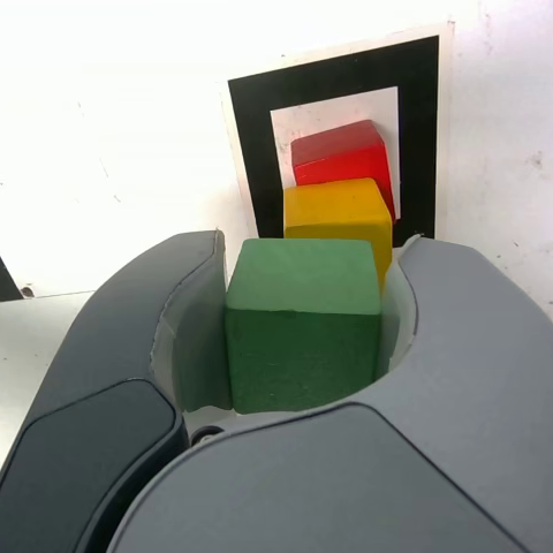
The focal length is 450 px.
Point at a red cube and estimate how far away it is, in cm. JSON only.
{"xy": [345, 152], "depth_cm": 19.6}
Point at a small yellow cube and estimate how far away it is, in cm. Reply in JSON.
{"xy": [345, 207], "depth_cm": 17.7}
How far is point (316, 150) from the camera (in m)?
0.21
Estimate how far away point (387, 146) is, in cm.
22.8
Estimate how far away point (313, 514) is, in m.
0.05
